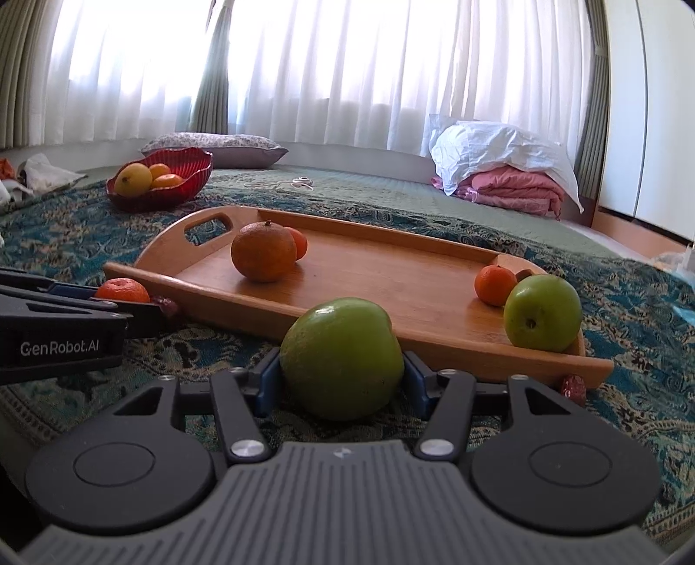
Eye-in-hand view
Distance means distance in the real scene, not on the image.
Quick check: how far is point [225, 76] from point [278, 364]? 193.2 cm
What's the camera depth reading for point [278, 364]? 12.2 cm
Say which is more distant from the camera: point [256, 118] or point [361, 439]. point [256, 118]
